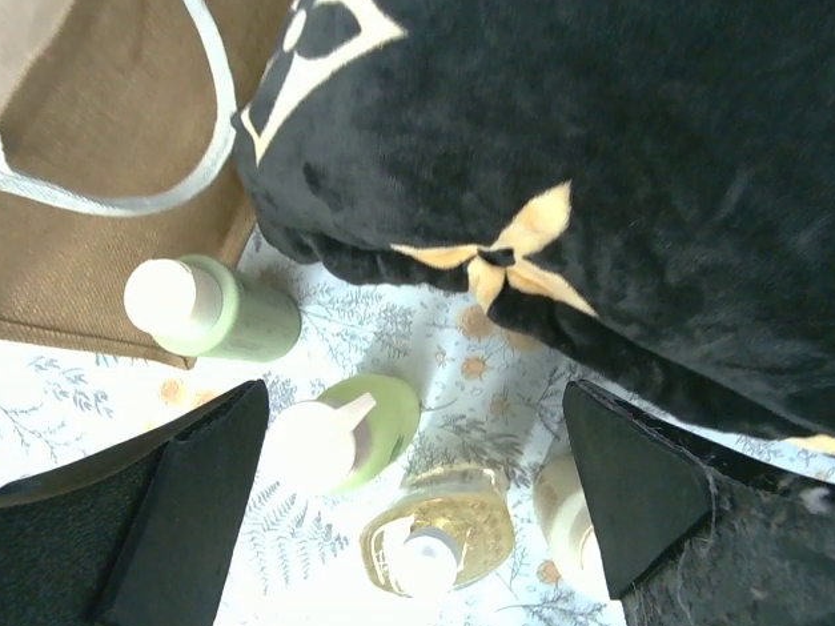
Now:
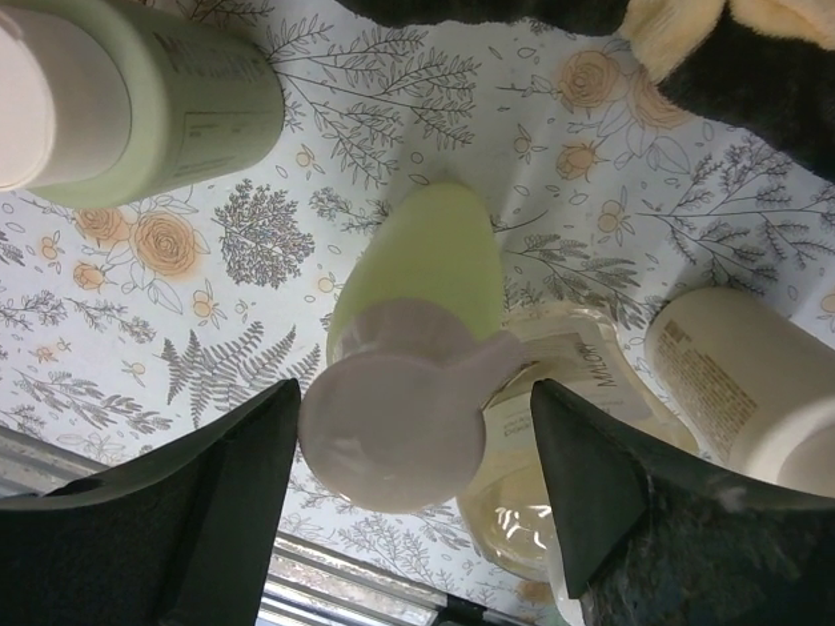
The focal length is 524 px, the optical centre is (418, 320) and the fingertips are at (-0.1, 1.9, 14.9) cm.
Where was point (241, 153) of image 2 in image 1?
[269, 346]
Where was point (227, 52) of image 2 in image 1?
[273, 295]
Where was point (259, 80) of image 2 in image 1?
[287, 311]
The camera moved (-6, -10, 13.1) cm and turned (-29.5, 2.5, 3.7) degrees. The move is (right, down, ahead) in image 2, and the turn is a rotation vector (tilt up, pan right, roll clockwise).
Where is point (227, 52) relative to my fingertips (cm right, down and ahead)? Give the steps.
Same point in image 1: (273, 295)
Lens distortion: too large to triangulate
Depth ≈ 21.9 cm
Right of the camera ≈ -8.1 cm
Down from the camera ≈ -11.4 cm
Offset = (right, down, depth) − fingertips = (-8.1, -11.4, 21.9) − (-0.1, 1.9, 14.9) = (-8.0, -13.3, 7.0) cm
If I closed now, would that point be between the fingertips? no
